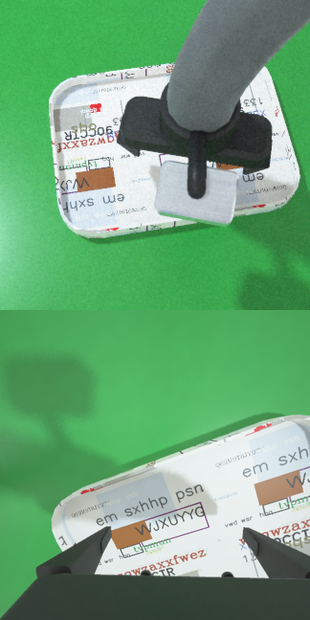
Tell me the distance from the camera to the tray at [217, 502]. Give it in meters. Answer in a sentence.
The tray at [217, 502] is at a depth of 0.137 metres.
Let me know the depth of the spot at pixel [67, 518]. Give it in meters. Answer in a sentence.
In this image, the depth of the spot at pixel [67, 518] is roughly 0.148 metres.
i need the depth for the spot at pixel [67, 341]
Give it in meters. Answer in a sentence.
By my estimate, the spot at pixel [67, 341] is 0.117 metres from the camera.
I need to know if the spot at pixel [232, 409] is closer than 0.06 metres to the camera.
No.
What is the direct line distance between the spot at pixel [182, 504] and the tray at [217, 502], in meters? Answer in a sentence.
The estimated distance from the tray at [217, 502] to the spot at pixel [182, 504] is 0.032 metres.
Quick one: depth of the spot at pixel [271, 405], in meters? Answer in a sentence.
Measured from the camera, the spot at pixel [271, 405] is 0.119 metres away.
